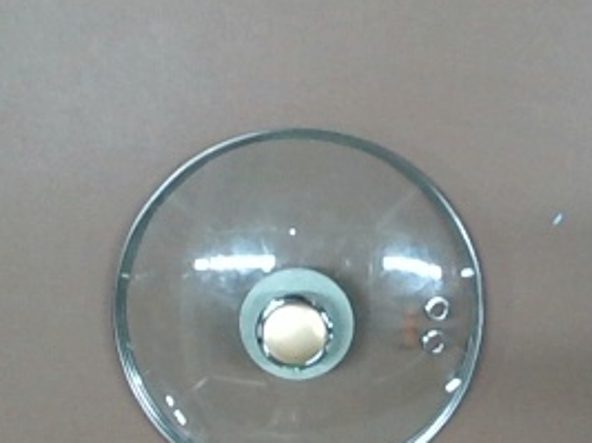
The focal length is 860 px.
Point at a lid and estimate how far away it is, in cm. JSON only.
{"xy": [300, 297], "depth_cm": 51.0}
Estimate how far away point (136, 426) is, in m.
0.582
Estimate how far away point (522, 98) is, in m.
0.541
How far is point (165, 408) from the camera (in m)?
0.578
